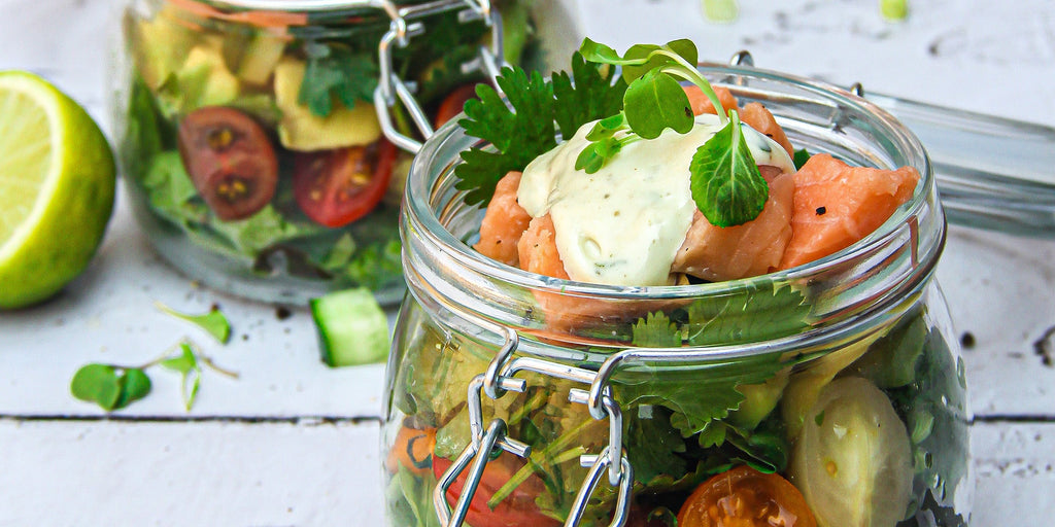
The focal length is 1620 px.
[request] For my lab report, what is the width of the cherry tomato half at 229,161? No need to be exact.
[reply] about 2 centimetres
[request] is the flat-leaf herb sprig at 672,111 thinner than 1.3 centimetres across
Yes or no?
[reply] no
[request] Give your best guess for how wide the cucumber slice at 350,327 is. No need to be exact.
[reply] about 2 centimetres
